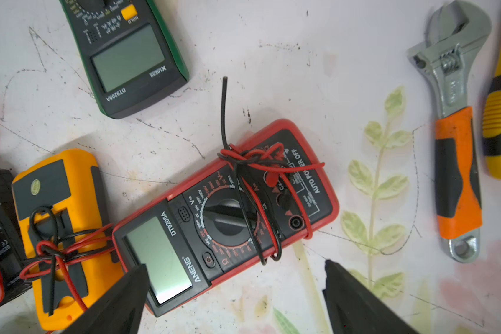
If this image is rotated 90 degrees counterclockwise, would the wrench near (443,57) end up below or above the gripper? above
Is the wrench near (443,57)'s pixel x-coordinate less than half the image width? no
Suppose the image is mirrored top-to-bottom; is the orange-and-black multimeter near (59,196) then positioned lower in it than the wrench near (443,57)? no
